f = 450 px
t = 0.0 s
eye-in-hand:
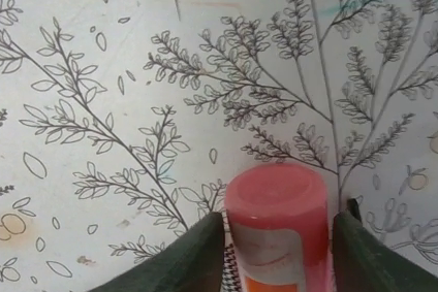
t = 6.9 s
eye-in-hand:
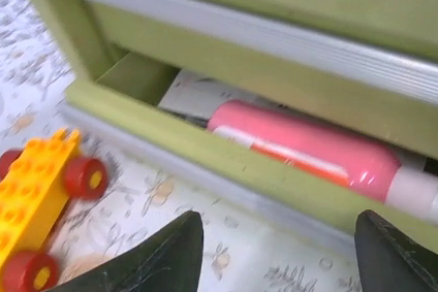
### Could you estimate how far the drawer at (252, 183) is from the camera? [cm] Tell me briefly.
It's about 17.9 cm away.

